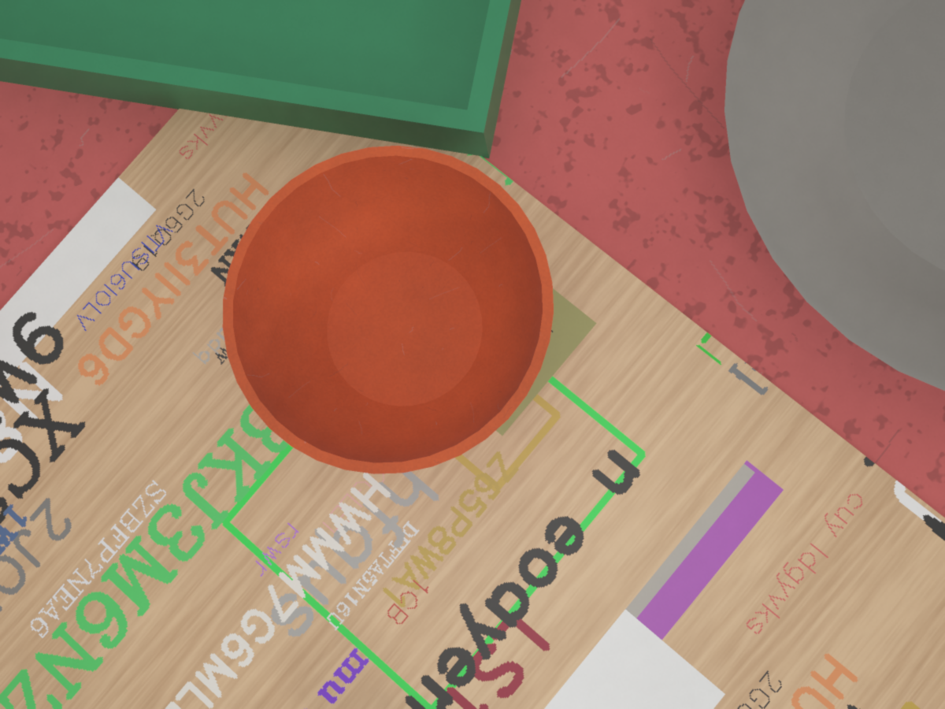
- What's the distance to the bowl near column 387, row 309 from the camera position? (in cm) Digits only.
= 32.8
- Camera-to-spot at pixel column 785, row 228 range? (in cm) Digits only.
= 30.6
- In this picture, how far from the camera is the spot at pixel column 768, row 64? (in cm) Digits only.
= 31.7
